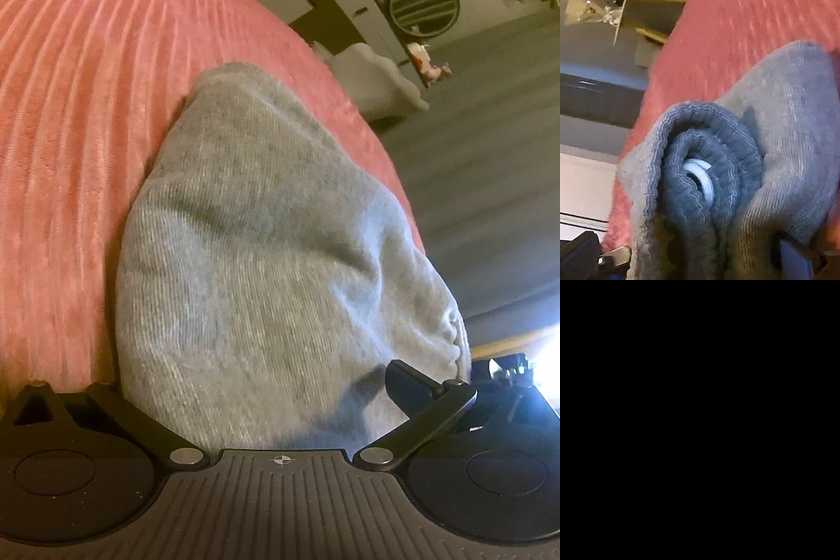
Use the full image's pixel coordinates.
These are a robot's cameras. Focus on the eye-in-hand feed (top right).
Prompt: At what distance from the camera does the spot at (566, 40) appear?
Response: 248 cm.

Prompt: What's the distance to the spot at (628, 96) from the camera position?
Response: It's about 297 cm away.

Prompt: Depth of the spot at (753, 12) from the viewer?
Response: 25 cm or so.

Prompt: How far away from the viewer does the spot at (605, 167) sit?
Response: It's roughly 187 cm from the lens.

Prompt: So how far is the spot at (628, 96) from the spot at (566, 40)?
Response: They're about 81 cm apart.

Prompt: distance camera the spot at (693, 8)
Response: About 54 cm from the camera.

Prompt: distance from camera to the spot at (689, 37)?
Response: Depth: 51 cm.

Prompt: How far away does the spot at (584, 46) sit from the point where this was shot?
Response: It's about 254 cm away.

